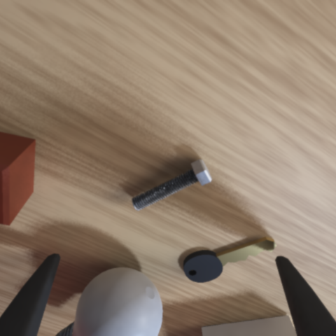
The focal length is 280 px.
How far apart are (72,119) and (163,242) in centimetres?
6.9

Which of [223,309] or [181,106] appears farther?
[223,309]

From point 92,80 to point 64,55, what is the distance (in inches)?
0.46

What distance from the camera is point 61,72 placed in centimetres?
9.3

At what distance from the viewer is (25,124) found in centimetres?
10.1

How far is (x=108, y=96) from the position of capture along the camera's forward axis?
97 mm

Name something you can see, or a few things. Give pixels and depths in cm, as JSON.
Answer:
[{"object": "bolt", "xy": [173, 185], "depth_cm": 10.8}, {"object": "bulb", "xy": [117, 306], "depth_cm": 10.9}, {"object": "key", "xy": [215, 262], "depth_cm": 13.3}]

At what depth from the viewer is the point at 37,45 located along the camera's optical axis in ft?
0.292

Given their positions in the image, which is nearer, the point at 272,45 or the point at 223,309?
the point at 272,45

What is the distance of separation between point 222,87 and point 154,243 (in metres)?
0.076

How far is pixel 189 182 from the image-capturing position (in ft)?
0.351

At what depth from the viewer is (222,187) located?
0.117m

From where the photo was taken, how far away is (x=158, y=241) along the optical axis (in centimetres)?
13.0

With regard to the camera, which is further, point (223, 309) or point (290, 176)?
point (223, 309)

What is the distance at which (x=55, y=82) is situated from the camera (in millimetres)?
95

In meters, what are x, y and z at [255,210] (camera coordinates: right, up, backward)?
(0.038, -0.019, -0.124)

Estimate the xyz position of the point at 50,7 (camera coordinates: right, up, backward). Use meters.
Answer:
(-0.035, 0.049, -0.084)
